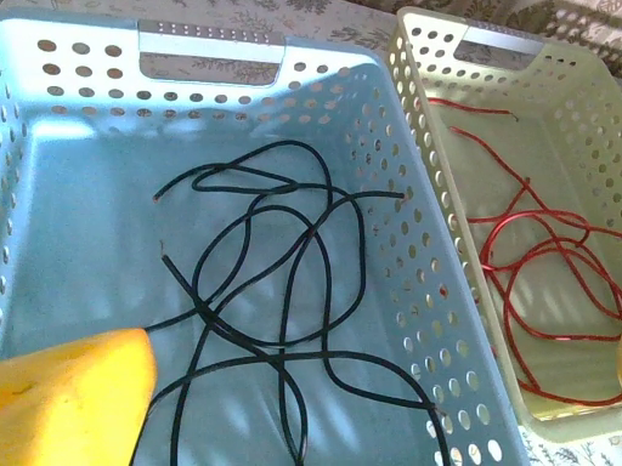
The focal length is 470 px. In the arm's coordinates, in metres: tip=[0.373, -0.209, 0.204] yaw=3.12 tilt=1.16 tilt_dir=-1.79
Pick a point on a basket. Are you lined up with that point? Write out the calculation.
Basket: at (86, 135)
Where the gripper would land, going straight down: (233, 463)
Gap right in the picture ≈ -0.119 m
Gap up in the picture ≈ 0.166 m
Picture right, in the arm's axes = (cos(yaw), sin(yaw)) = (cos(3.12), sin(3.12)) = (-1.000, 0.022)
Picture up, in the arm's axes = (-sin(yaw), cos(yaw)) = (-0.022, -1.000)
Move = gap right × picture right + gap up × picture up = -0.119 × (-1.000, 0.022) + 0.166 × (-0.022, -1.000) = (0.115, -0.169) m
New position = tip + move = (0.373, -0.209) + (0.115, -0.169) = (0.488, -0.378) m
Distance to move = √(0.115² + (-0.169)²) = 0.204 m
Lined up (within 0.02 m)? 0.204 ≥ 0.02, so no
